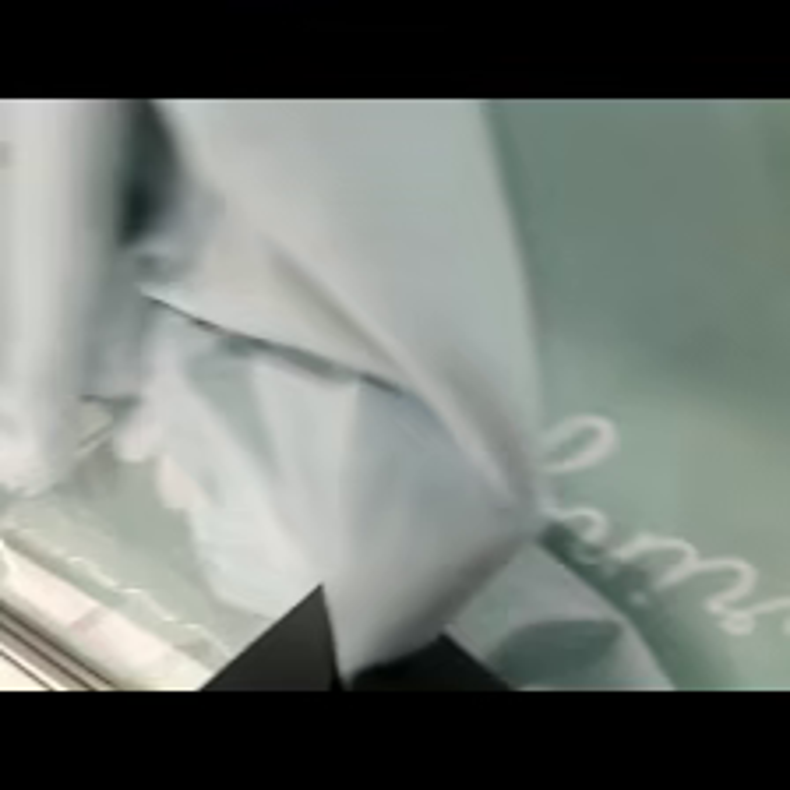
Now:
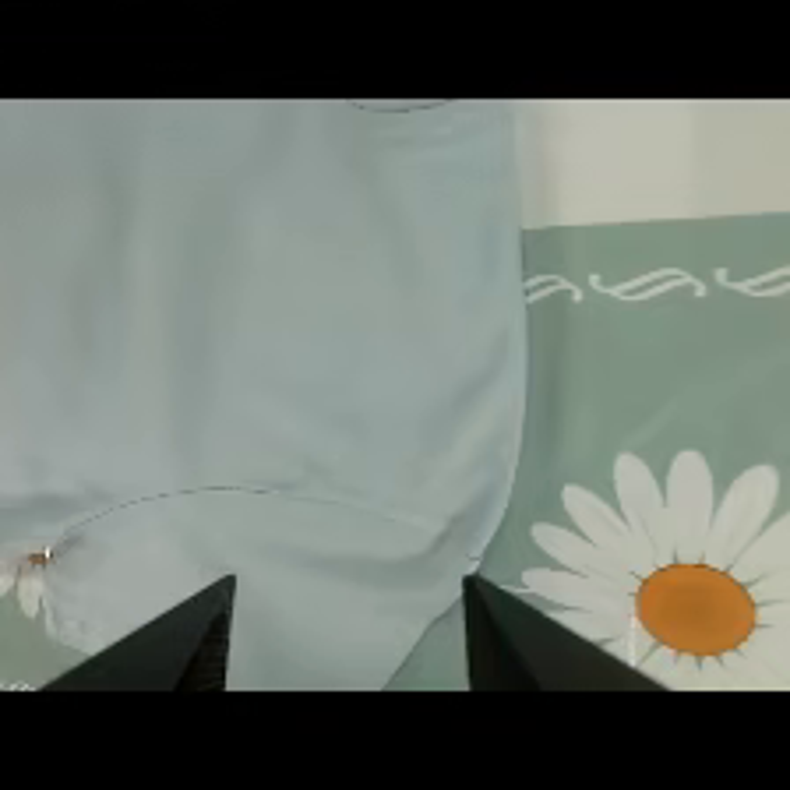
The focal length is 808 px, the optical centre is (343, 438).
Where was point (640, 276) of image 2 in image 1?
out of view
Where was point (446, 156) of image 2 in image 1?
out of view
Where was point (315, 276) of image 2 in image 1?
out of view
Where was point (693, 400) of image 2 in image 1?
out of view
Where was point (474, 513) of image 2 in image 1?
out of view
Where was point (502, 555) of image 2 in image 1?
out of view
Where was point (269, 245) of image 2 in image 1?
out of view
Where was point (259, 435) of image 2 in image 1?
out of view
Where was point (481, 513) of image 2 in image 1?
out of view
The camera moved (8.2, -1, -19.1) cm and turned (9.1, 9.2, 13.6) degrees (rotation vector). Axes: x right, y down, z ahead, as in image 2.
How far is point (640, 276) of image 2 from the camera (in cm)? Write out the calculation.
In image 1: out of view, so can't triangulate
Depth by eye ≈ 25.4 cm
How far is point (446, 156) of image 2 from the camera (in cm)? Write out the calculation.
In image 1: out of view, so can't triangulate
Depth by eye ≈ 26.2 cm
